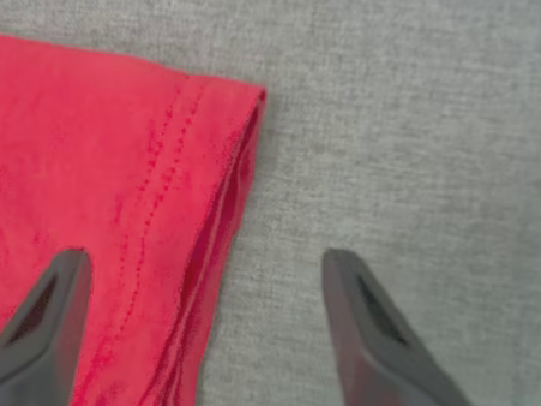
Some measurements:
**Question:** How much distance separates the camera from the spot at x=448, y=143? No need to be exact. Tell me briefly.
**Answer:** Looks like 14 centimetres.

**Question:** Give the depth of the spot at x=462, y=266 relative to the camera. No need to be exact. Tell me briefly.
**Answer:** Around 14 centimetres.

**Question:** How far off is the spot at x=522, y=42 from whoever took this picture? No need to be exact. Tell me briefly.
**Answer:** About 14 centimetres.

